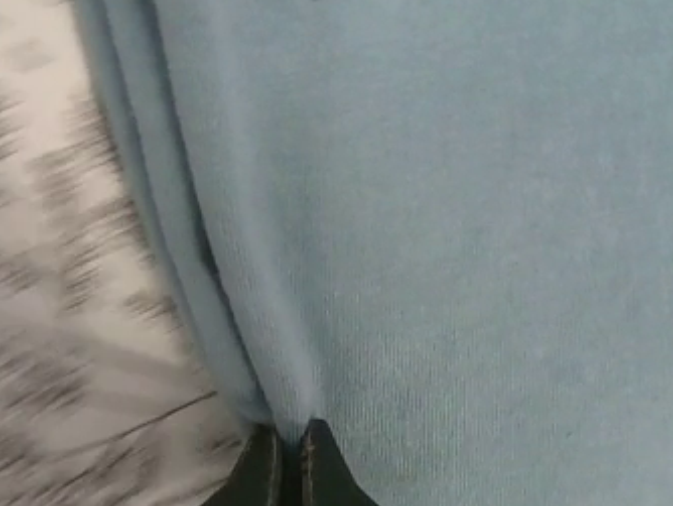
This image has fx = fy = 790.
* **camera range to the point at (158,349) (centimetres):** 13.9
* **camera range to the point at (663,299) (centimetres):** 19.3
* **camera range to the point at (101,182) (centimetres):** 12.8
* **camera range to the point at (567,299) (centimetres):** 17.7
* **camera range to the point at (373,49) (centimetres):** 14.7
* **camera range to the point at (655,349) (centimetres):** 19.4
